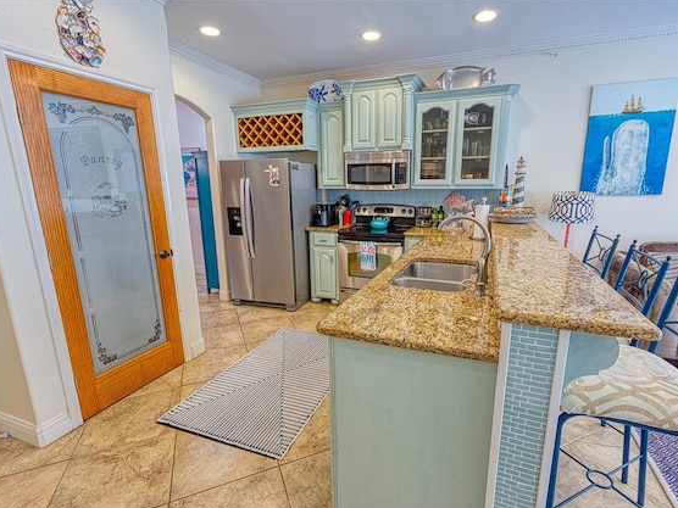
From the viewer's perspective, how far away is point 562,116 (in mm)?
3182

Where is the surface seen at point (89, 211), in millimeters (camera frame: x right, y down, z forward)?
(-1486, -254, 2104)

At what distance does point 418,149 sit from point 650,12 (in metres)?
2.00

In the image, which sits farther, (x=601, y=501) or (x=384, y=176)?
(x=384, y=176)

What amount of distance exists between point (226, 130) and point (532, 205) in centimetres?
343

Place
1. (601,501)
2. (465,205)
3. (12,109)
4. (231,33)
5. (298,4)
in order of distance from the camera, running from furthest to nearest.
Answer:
1. (465,205)
2. (231,33)
3. (298,4)
4. (12,109)
5. (601,501)

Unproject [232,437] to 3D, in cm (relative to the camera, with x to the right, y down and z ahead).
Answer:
(-60, 104, 194)

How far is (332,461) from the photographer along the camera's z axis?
128 centimetres

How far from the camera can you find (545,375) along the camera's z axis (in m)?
0.87

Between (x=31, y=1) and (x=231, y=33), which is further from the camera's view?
(x=231, y=33)

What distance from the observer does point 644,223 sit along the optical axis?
3.06m

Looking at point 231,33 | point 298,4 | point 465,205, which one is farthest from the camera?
point 465,205

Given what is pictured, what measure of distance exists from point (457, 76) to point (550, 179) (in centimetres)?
139

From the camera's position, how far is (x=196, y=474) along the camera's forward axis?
1.71 metres

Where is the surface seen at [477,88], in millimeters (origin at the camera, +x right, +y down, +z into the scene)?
(1298, -1547, 3117)

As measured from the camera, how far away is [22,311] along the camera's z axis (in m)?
1.81

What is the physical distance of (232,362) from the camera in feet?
9.12

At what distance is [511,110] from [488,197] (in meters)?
0.88

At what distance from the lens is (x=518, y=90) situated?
3.17m

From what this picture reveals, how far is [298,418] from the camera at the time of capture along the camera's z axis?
2.08 metres

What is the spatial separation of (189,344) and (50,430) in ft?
3.21

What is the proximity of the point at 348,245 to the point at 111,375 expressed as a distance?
232 cm

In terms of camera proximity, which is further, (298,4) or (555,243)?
(298,4)
